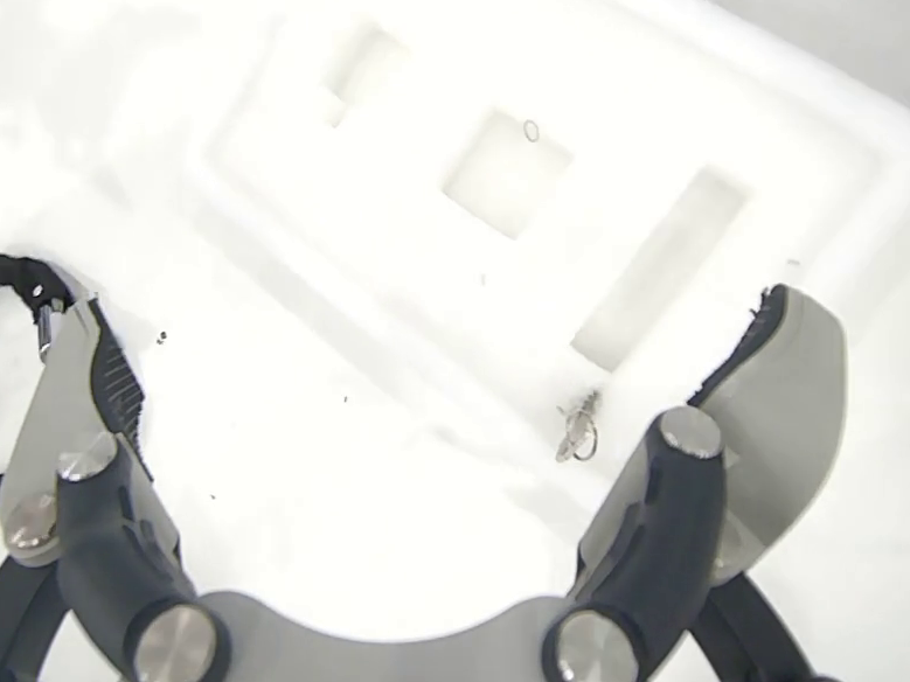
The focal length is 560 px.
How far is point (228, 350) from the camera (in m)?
0.345
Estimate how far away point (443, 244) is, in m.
0.271
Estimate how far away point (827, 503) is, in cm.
24.1
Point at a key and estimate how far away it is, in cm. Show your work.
Pixel: (581, 428)
Edges: (574, 459), (596, 389)
Size in pixels = sqrt((596 - 574)^2 + (459 - 389)^2) = 73 px
Physical size: about 3.3 cm
Depth = focal length * physical size / size in pixels = 560 * 3.3 / 73 = 25.3 cm
